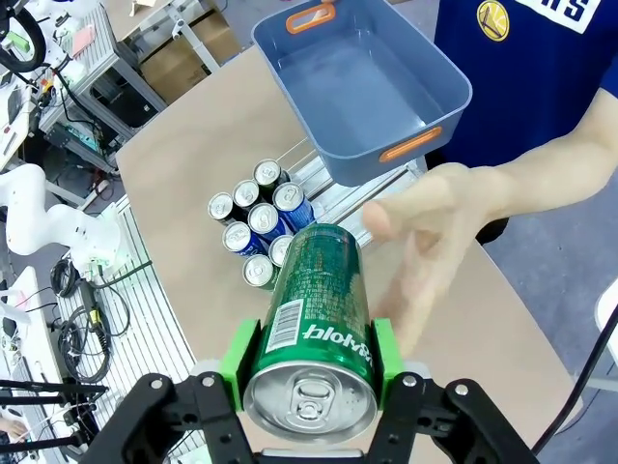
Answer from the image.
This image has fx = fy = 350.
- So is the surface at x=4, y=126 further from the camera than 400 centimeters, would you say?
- no
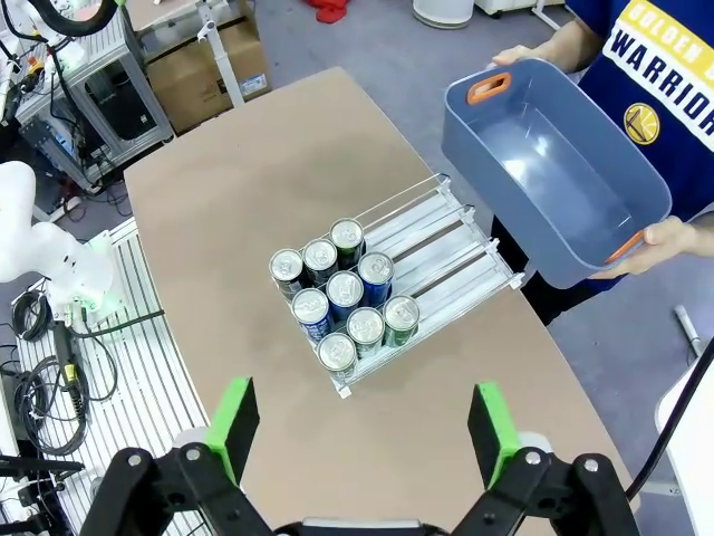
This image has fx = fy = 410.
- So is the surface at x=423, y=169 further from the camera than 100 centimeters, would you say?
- no
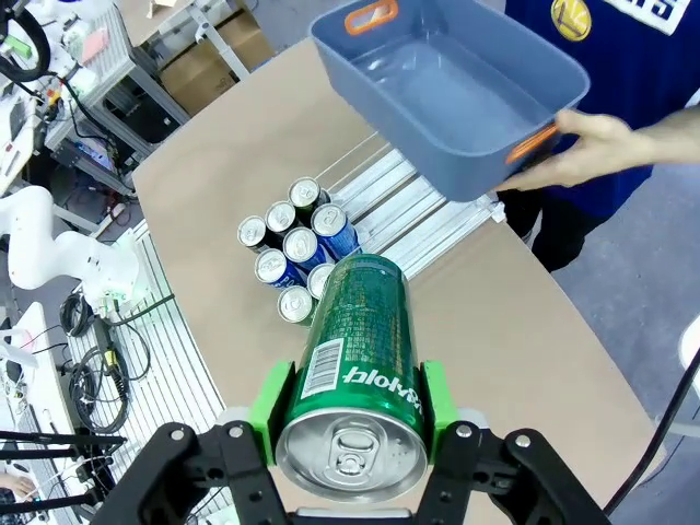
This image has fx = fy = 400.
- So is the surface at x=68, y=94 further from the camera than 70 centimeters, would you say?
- yes
